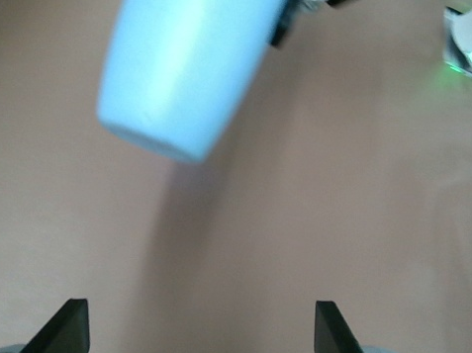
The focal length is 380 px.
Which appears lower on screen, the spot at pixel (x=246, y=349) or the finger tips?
the spot at pixel (x=246, y=349)
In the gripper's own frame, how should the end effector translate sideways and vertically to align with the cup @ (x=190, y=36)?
0.007m left, then 0.120m up
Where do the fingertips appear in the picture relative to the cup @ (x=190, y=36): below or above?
below
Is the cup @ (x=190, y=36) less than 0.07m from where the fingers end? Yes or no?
no
